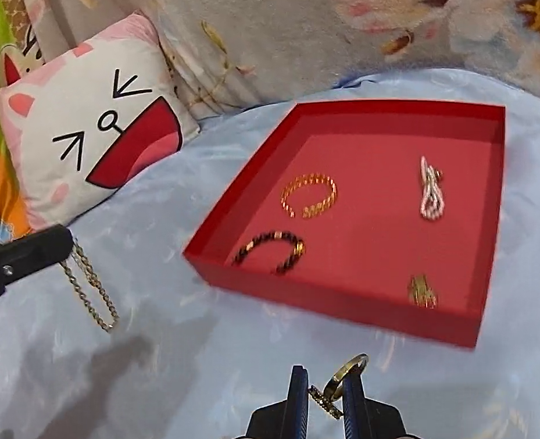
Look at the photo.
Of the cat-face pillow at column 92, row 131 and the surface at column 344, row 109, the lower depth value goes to the surface at column 344, row 109.
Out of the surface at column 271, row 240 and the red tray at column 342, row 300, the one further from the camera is the surface at column 271, row 240.
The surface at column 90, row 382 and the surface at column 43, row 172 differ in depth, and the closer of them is the surface at column 90, row 382.
